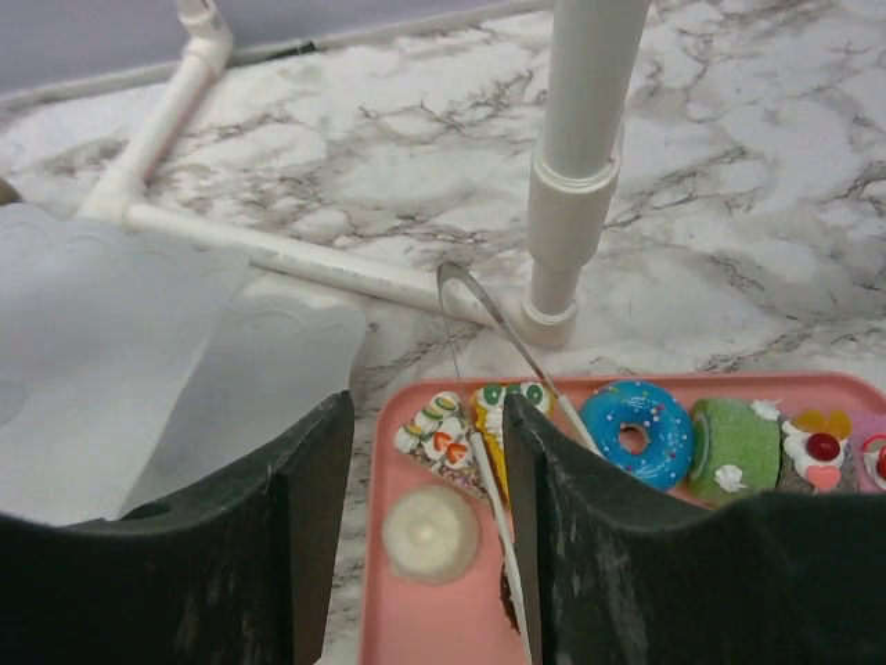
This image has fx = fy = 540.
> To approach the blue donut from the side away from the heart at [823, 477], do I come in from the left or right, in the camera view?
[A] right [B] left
B
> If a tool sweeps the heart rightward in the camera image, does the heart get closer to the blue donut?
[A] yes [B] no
B
